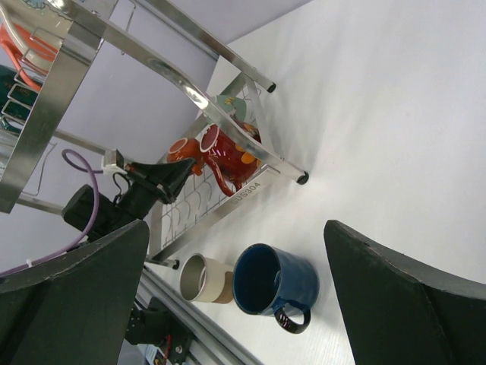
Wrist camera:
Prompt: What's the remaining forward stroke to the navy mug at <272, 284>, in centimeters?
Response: 9.2 centimeters

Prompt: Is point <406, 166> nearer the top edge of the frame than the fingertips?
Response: yes

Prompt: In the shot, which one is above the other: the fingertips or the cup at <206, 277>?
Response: the fingertips

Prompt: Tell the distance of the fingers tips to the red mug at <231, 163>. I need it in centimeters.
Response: 35.6 centimeters

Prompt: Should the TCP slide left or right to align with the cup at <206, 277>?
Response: left

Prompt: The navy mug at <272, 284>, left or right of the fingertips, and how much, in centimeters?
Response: 4.8 centimeters right

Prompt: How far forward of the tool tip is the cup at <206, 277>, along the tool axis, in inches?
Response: 4.2 inches

